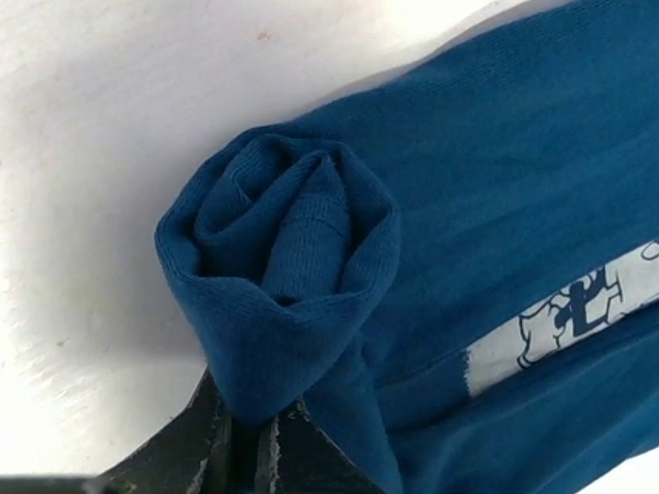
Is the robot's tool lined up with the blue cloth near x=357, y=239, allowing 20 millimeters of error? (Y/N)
N

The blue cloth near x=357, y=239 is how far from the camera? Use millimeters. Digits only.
128

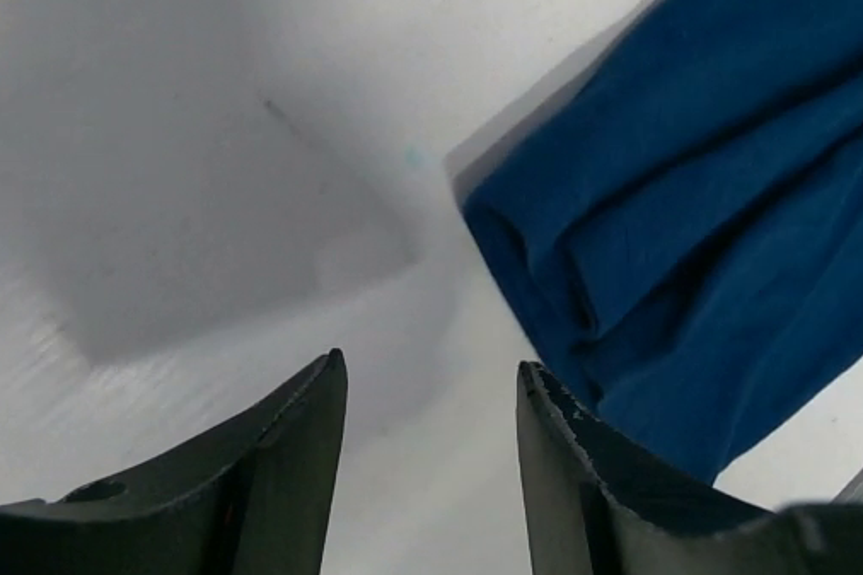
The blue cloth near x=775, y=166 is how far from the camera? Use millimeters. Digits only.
225

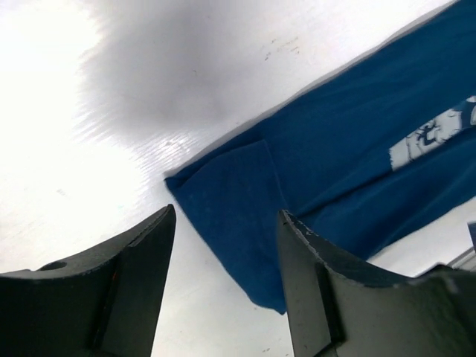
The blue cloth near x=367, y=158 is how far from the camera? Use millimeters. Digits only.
258

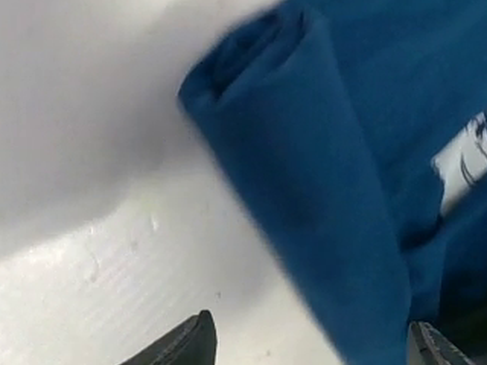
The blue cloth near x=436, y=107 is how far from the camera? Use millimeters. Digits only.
231

